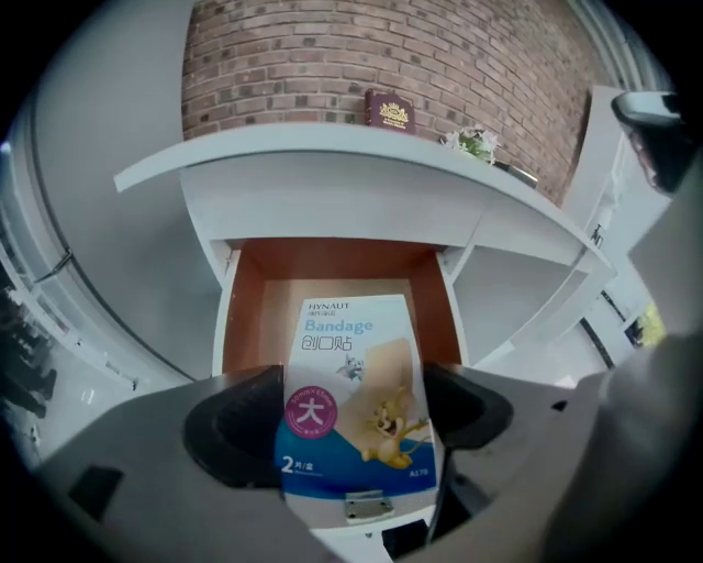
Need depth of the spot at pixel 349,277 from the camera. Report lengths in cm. Estimated at 29.7 cm.
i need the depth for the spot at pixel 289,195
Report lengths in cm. 11.8 cm, roughly.
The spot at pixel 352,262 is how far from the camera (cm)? Its depth is about 25.4 cm.
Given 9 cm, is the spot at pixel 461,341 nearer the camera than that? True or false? false
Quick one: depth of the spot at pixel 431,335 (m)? The depth is 0.241 m.
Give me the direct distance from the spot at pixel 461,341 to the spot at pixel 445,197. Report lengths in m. Roughly 0.173 m.
